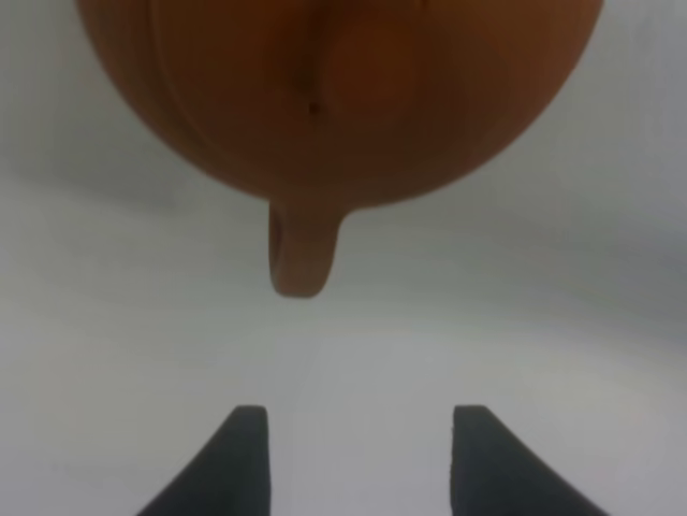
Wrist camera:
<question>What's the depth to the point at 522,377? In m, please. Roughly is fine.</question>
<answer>Approximately 0.27 m.</answer>
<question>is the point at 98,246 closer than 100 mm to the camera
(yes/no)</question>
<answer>no</answer>
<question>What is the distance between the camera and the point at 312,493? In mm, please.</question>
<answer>About 333 mm.</answer>
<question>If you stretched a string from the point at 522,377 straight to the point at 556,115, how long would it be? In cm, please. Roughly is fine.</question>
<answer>I get 13 cm.</answer>
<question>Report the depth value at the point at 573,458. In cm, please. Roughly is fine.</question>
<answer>Close to 32 cm.</answer>
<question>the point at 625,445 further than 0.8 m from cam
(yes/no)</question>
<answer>no</answer>
